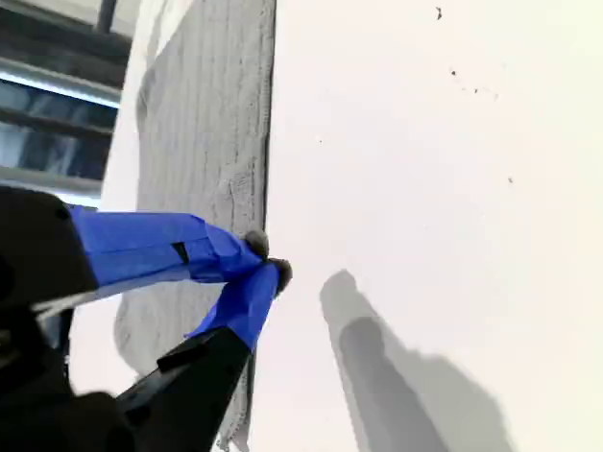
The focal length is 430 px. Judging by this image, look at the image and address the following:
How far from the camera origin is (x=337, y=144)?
0.516 feet

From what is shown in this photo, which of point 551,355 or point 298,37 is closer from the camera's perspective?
point 551,355

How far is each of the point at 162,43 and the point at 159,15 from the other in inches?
1.60

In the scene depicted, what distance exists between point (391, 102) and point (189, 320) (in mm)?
181

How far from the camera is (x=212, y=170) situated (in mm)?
254

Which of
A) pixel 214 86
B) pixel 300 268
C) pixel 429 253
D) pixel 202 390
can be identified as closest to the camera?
pixel 202 390

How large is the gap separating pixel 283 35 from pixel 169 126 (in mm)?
171

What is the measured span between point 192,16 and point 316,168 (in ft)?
0.71

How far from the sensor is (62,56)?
1.90 metres

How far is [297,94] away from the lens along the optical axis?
0.18m

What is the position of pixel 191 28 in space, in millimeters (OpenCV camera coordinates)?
(-80, -144, 318)

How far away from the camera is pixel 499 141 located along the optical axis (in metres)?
0.10

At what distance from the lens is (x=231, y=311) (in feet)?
0.37

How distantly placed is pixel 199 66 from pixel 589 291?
0.27 meters

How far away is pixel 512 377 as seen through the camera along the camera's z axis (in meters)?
0.10

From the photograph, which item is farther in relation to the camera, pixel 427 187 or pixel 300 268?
pixel 300 268

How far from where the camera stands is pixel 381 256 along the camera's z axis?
133 millimetres

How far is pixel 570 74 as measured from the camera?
0.303 ft

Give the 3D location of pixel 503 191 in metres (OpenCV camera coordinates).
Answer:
(0.048, -0.008, 0.103)

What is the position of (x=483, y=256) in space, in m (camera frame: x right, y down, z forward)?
(0.044, 0.007, 0.105)

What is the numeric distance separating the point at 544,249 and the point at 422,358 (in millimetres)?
43

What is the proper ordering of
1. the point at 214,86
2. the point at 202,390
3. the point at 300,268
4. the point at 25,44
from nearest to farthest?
1. the point at 202,390
2. the point at 300,268
3. the point at 214,86
4. the point at 25,44

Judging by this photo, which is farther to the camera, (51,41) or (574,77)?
(51,41)
